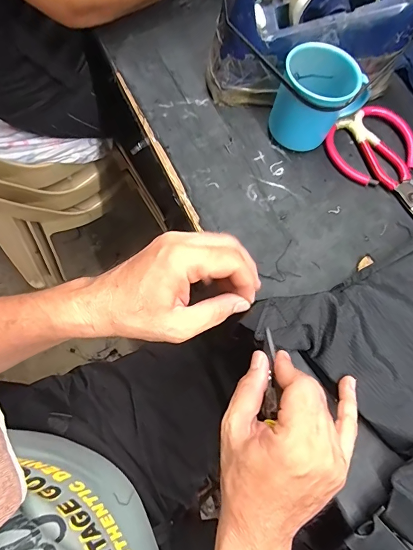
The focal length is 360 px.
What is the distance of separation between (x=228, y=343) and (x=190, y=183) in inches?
7.93

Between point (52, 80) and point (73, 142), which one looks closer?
point (52, 80)

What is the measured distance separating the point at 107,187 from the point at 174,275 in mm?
579

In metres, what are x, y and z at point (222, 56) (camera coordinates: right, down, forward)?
(0.017, -0.229, 0.376)

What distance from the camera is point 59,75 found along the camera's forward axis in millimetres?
518

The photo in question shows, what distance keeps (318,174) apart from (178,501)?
17.64 inches

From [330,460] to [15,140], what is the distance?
619 mm

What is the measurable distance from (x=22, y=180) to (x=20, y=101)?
152 millimetres

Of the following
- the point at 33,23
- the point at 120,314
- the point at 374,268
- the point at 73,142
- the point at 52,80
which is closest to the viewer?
the point at 120,314

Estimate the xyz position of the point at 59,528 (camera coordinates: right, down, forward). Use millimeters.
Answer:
(-109, 188, 267)

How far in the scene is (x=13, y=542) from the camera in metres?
0.234

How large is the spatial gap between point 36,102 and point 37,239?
0.380m

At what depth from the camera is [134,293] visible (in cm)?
28.2

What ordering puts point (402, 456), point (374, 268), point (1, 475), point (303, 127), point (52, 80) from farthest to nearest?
point (52, 80) → point (303, 127) → point (374, 268) → point (402, 456) → point (1, 475)

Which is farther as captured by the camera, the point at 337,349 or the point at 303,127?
the point at 303,127

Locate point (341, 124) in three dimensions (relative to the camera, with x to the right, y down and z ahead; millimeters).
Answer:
(157, -175, 419)

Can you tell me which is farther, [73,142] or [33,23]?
[73,142]

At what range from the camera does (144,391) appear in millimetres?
447

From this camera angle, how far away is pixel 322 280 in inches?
14.65

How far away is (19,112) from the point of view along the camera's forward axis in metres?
0.529

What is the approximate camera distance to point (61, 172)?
663 mm

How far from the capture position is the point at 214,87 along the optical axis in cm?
42.3

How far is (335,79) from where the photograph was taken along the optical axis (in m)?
0.381
